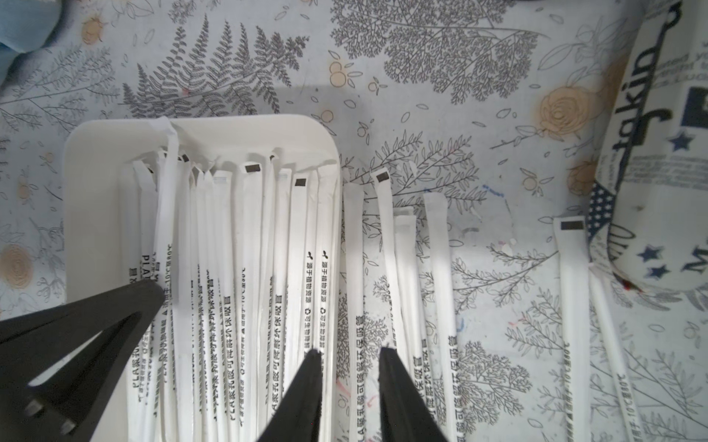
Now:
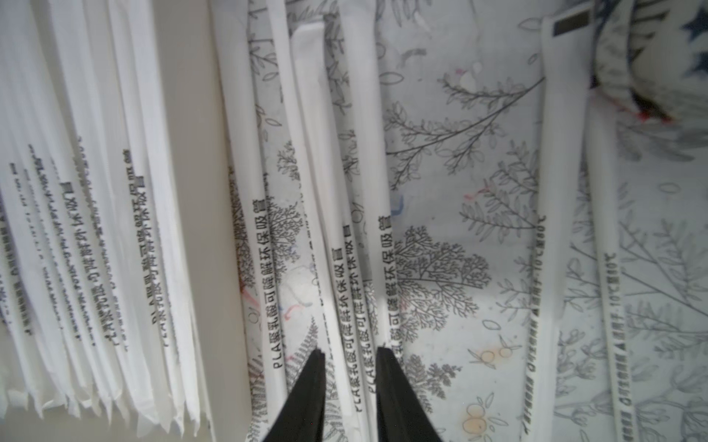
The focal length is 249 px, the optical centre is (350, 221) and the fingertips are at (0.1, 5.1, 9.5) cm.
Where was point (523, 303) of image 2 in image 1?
[559, 407]
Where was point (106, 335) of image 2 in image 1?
[225, 411]
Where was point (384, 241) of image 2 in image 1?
[452, 354]
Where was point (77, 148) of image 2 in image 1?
[238, 274]
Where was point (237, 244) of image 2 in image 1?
[337, 344]
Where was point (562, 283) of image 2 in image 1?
[588, 393]
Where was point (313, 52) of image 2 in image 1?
[409, 231]
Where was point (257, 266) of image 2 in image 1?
[354, 364]
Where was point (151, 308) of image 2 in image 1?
[266, 390]
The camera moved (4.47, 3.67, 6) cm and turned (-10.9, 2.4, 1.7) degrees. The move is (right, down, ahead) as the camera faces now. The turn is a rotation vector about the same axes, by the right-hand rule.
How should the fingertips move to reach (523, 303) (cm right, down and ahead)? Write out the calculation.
Same point in image 1: (559, 407)
Lens distortion: small, but non-square pixels can throw off triangulation
Depth by eye ≈ 12.0 cm
Right of the camera ≈ 8.4 cm
Down from the camera ≈ 3.7 cm
From the fingertips = (right, down, depth) − fingertips = (8.4, 3.7, 12.0) − (0.1, 5.1, 9.5) = (8.3, -1.4, 2.5) cm
Would closing now pinch that exact spot? no
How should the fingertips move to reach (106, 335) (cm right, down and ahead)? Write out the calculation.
Same point in image 1: (225, 411)
Lens distortion: small
With the camera's turn undone = (225, 411) rotated by (10.9, -2.4, -1.7) degrees = (232, 351)
Parallax in x = 232 − 106 = 126 px
Pixels from centre = 232 − 350 = -118 px
Depth = (focal length × move right − pixels from centre × move ahead) / parallax = (249 × 4.47 − (-118) × 6) / 126 = (1113.03 − (-708)) / 126 = 1821.03 / 126 = 14.5 cm
Right of the camera ≈ -14.3 cm
Down from the camera ≈ 6.2 cm
From the fingertips = (right, down, depth) − fingertips = (-14.3, 6.2, 14.5) − (0.1, 5.1, 9.5) = (-14.4, 1.1, 5.0) cm
Would closing now pinch that exact spot? no
